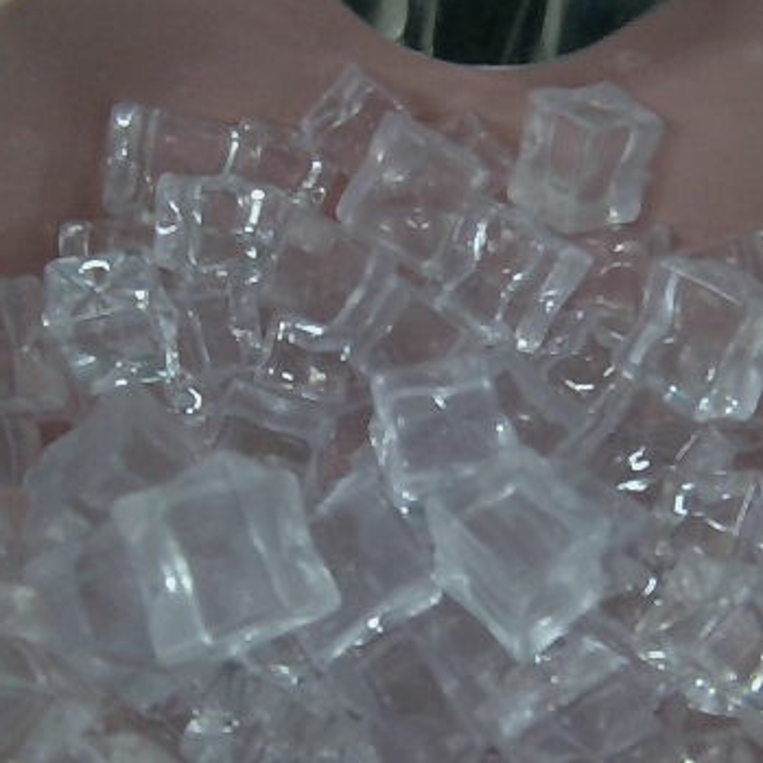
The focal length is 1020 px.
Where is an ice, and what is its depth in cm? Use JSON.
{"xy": [591, 141], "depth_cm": 20.5}
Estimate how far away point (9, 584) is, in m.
0.140
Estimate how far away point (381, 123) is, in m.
0.209
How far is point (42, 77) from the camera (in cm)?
18.3
